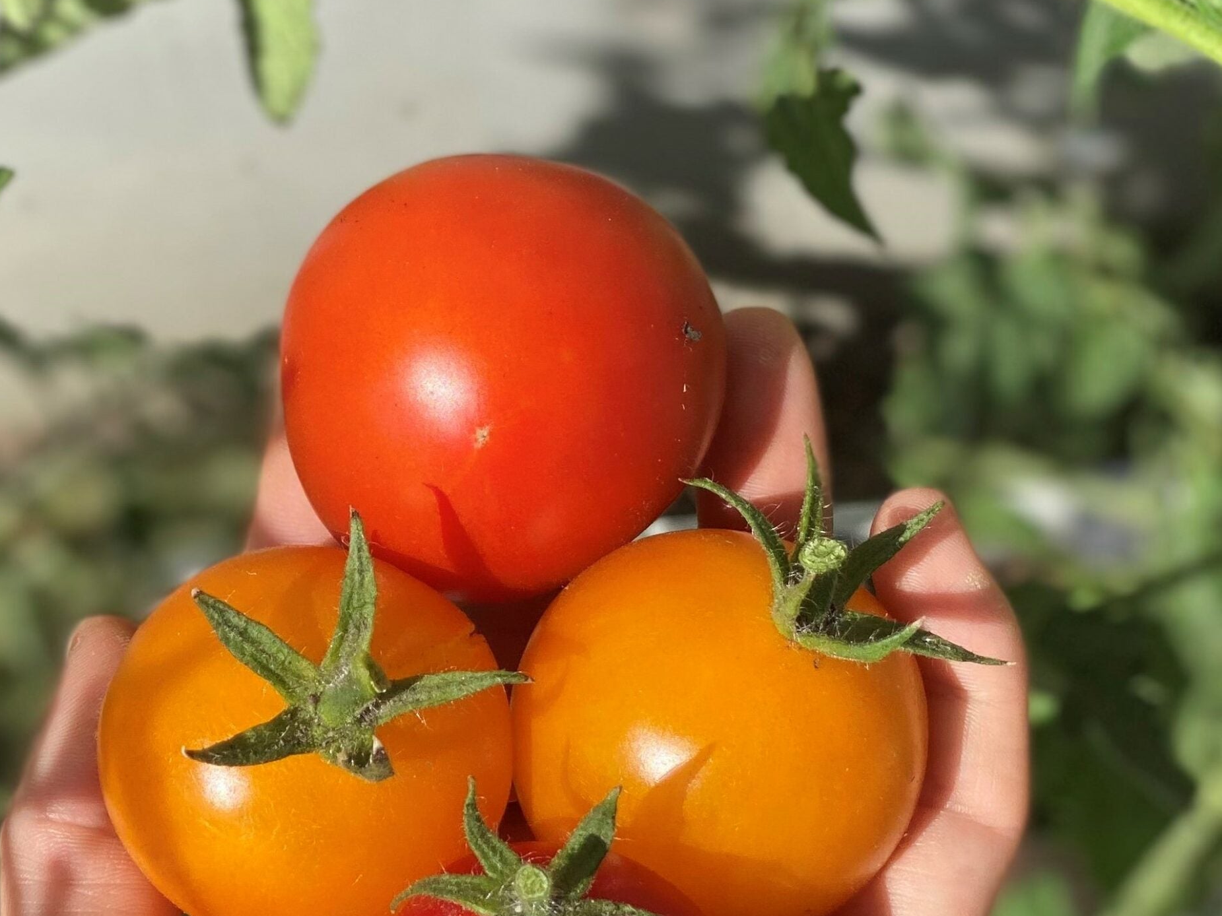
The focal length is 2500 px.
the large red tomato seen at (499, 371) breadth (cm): 6
